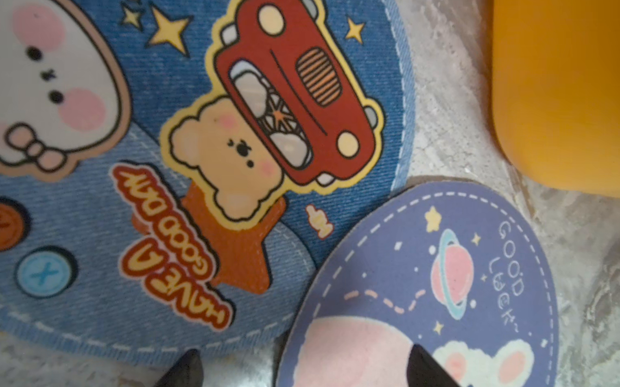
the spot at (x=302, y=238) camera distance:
10.8 centimetres.
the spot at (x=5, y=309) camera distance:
7.5 centimetres.
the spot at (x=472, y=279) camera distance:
14.2 centimetres.
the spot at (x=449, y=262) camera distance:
13.7 centimetres.
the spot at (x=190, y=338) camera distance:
9.3 centimetres.
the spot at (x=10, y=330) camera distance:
7.6 centimetres.
